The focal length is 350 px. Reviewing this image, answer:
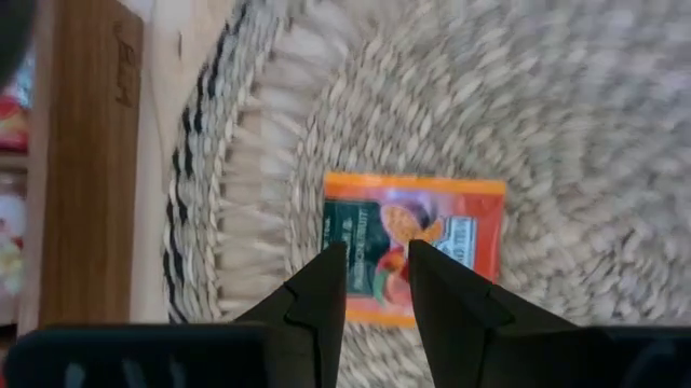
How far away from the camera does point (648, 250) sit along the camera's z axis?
144mm

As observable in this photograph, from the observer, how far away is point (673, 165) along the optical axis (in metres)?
0.142

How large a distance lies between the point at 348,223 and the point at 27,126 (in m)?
0.139

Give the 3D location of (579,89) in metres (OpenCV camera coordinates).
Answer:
(0.099, -0.046, 0.148)

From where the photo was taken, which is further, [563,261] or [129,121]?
[129,121]

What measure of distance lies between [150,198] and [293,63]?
0.101m

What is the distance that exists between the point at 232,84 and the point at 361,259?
10.5 cm

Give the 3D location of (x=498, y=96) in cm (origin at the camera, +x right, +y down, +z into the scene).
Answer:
(6.6, -4.5, 15.3)

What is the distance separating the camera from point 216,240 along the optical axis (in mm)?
172

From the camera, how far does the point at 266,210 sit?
0.169m

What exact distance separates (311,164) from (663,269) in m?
0.156

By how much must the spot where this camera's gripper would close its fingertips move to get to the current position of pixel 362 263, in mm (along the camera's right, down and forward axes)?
(-4, 11, 48)

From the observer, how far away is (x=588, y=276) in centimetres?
14.7

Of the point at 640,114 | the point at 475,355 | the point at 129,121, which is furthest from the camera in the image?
the point at 129,121

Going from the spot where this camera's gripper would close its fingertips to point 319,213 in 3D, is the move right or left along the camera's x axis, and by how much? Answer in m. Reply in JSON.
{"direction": "left", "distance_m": 0.024}

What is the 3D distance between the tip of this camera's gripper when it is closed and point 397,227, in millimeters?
49

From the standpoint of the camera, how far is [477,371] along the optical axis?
6.2 cm

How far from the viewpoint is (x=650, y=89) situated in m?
0.144

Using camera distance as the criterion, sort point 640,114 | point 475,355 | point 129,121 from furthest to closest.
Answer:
point 129,121 > point 640,114 > point 475,355

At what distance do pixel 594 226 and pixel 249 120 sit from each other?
0.532 feet

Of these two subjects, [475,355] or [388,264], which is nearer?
[475,355]

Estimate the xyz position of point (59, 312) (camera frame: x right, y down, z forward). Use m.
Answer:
(-0.119, 0.047, 0.143)

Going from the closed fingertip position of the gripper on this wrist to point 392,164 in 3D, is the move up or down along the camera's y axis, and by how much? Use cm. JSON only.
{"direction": "up", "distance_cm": 3.4}

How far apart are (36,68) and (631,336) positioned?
0.638ft

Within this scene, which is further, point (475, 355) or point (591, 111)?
point (591, 111)

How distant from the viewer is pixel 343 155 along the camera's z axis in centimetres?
16.3

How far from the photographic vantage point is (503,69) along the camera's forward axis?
15.3cm
